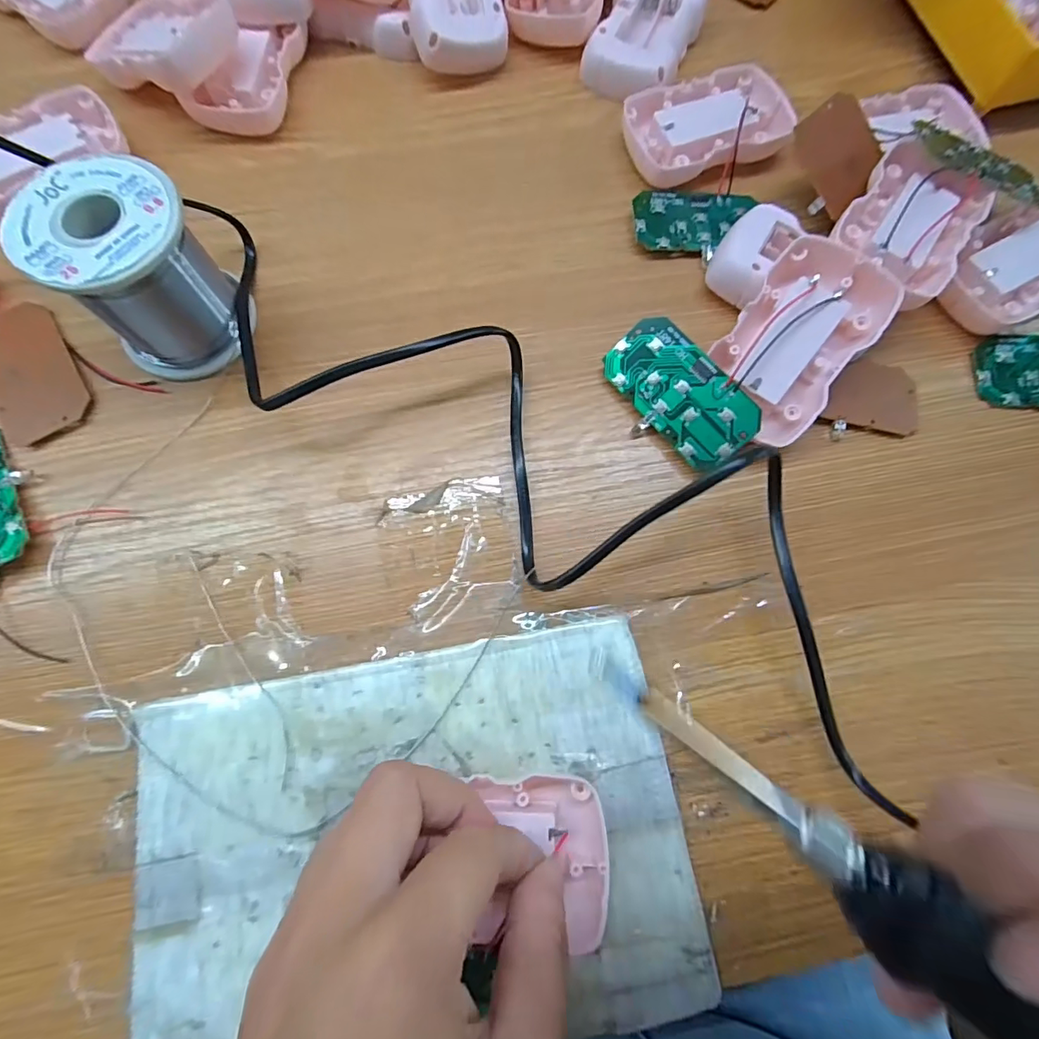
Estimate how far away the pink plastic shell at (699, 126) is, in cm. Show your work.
Edge pixels: (625, 149), (788, 99)
Actual size ≈ 9.4 cm
Size in pixels = √((788 - 625)² + (149 - 99)²) = 170 px
Focal length ≈ 500 px
Depth = focal length × actual size / size in pixels = 500 × 9.4 / 170 = 27.6 cm
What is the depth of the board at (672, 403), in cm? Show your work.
Edge pixels: (618, 340), (735, 454)
Actual size ≈ 7.5 cm
Size in pixels = √((735 - 618)² + (454 - 340)²) = 163 px
Depth = focal length × actual size / size in pixels = 500 × 7.5 / 163 = 23.0 cm
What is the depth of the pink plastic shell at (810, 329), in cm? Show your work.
Edge pixels: (887, 270), (755, 441)
Actual size ≈ 9.8 cm
Size in pixels = √((887 - 755)² + (441 - 270)²) = 216 px
Depth = focal length × actual size / size in pixels = 500 × 9.8 / 216 = 22.7 cm
